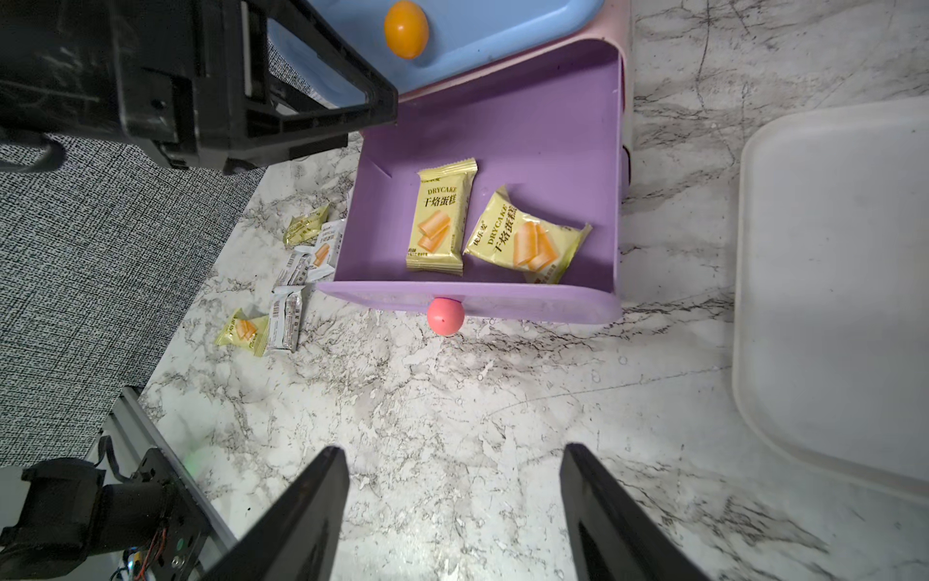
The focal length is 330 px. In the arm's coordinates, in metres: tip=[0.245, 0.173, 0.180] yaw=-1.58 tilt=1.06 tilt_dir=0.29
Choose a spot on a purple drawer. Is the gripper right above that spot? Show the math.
Purple drawer: at (502, 131)
Going straight down, the gripper lands at: (566, 476)
Error right in the image ~ 0.005 m (as if seen from straight overhead; perspective puts the point's pixel left of the landing spot)
Error up in the image ~ 0.221 m
Image right, in the arm's axes = (cos(yaw), sin(yaw)) = (cos(-1.58), sin(-1.58)) = (-0.009, -1.000)
Image up, in the arm's axes = (-sin(yaw), cos(yaw)) = (1.000, -0.009)
Move = error right * image right + error up * image up = 0.005 * (-0.009, -1.000) + 0.221 * (1.000, -0.009) = (0.221, -0.007) m
Target = tip + move = (0.245, 0.173) + (0.221, -0.007) = (0.466, 0.166) m
Distance to move = sqrt(0.221**2 + (-0.007)**2) = 0.221 m
Lined up (within 0.02 m)? 0.221 >= 0.02, so no
